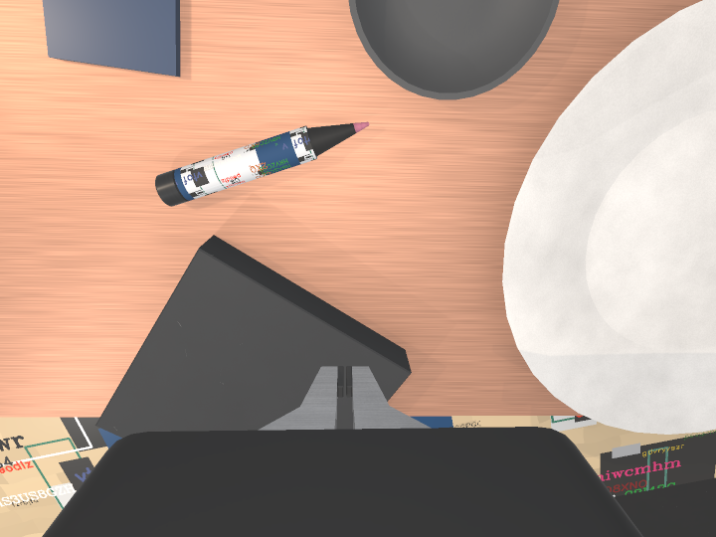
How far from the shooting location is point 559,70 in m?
0.21

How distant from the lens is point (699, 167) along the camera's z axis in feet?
0.75

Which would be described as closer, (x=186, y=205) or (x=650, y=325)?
(x=186, y=205)

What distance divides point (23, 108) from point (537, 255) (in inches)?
11.18

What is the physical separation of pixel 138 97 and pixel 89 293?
0.12 meters

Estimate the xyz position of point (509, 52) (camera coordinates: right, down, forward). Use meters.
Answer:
(0.073, -0.104, 0.198)

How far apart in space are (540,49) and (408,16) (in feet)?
0.23

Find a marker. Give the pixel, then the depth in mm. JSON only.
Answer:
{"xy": [251, 162], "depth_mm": 207}

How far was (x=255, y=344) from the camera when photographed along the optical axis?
23.0cm

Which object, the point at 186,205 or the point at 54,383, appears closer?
the point at 186,205

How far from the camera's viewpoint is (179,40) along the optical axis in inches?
7.95

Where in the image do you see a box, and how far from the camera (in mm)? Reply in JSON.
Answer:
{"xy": [242, 351], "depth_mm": 231}

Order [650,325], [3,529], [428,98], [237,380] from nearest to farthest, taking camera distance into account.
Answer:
1. [428,98]
2. [237,380]
3. [650,325]
4. [3,529]

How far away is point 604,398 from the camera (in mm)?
266

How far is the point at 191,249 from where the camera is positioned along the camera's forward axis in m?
0.24

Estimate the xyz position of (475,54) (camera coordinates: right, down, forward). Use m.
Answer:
(0.059, -0.107, 0.205)

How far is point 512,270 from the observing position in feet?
0.76

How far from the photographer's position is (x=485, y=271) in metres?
0.25

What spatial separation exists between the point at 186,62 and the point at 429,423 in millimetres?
264
